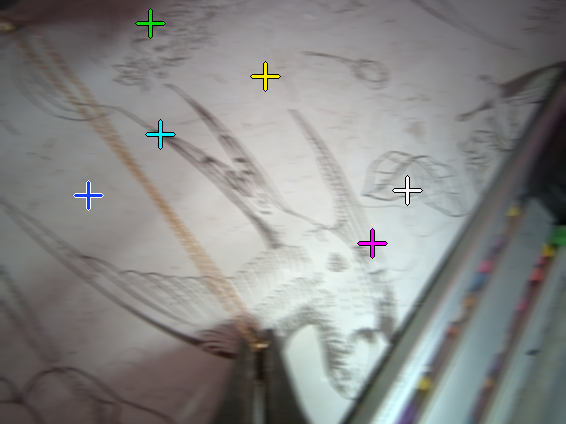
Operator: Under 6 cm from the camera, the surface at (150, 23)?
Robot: No.
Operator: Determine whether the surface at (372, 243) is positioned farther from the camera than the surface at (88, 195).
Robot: Yes.
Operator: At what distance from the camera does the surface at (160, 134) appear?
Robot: 10.3 cm.
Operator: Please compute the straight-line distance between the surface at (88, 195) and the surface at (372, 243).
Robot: 13.2 cm.
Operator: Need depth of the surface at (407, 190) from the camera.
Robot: 14.1 cm.
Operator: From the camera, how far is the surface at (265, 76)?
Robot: 12.7 cm.
